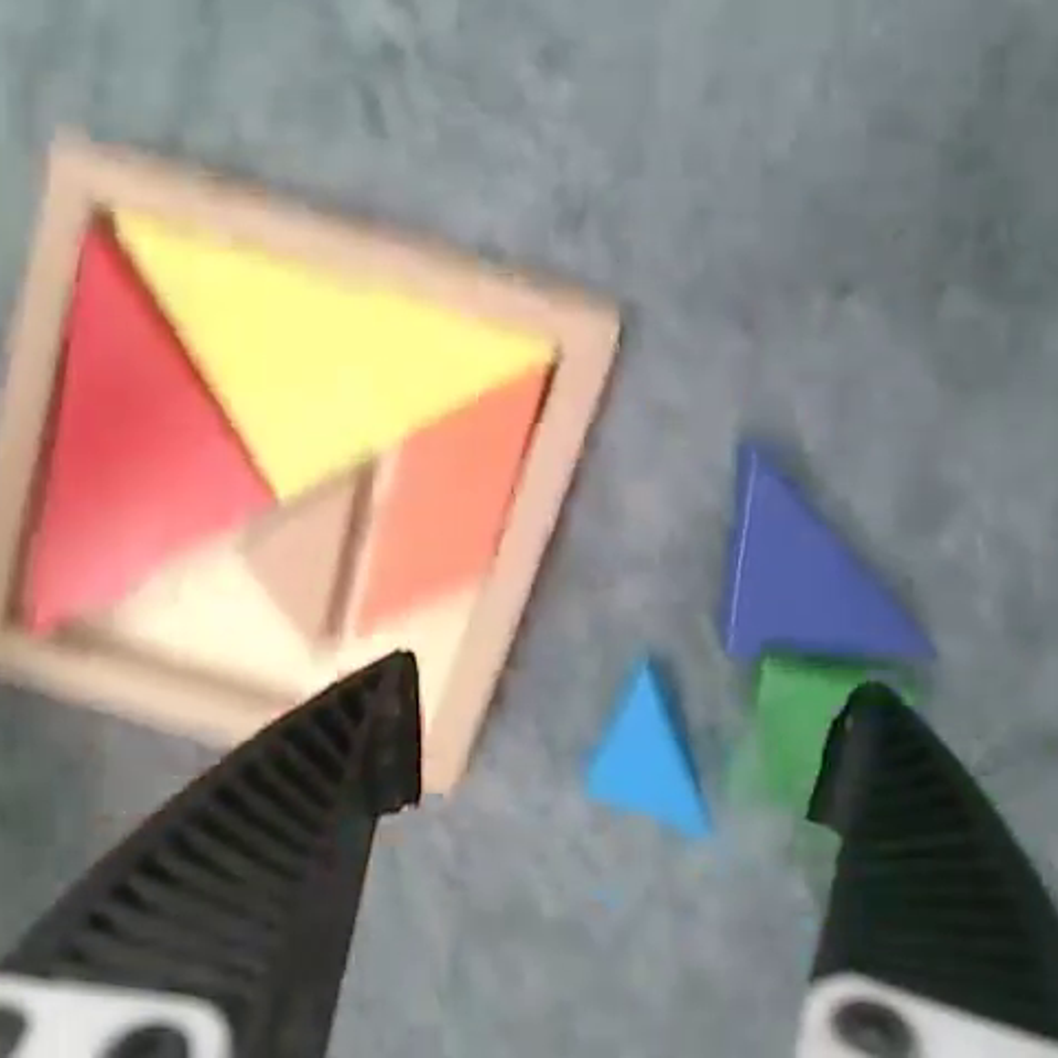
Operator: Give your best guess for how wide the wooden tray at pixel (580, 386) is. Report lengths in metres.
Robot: That'd be about 0.126 metres.
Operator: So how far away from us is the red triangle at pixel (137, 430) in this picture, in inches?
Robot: Roughly 8.7 inches from the viewpoint.
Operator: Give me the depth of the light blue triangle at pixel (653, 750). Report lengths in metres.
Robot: Its depth is about 0.231 metres.
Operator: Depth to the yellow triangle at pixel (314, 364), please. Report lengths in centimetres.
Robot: The depth is 21.3 centimetres.
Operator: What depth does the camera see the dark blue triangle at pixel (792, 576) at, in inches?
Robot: About 8.6 inches from the camera.
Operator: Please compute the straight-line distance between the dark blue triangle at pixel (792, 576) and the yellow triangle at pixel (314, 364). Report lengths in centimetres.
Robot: Straight line: 11.4 centimetres.
